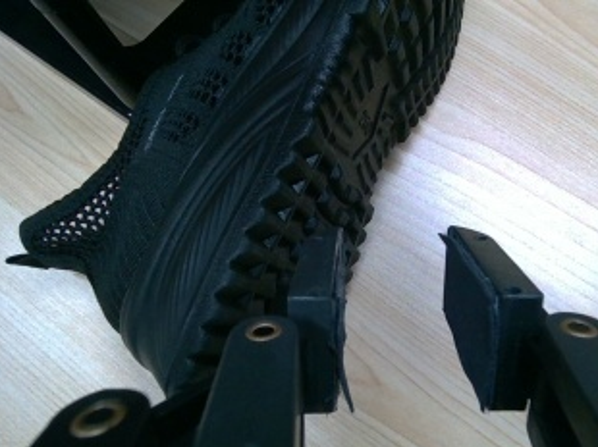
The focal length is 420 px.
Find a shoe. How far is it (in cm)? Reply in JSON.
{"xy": [271, 120], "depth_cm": 12.7}
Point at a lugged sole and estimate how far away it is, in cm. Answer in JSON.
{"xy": [373, 87], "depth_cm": 15.6}
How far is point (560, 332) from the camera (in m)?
0.068
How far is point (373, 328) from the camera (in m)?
0.190
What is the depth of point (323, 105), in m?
0.129
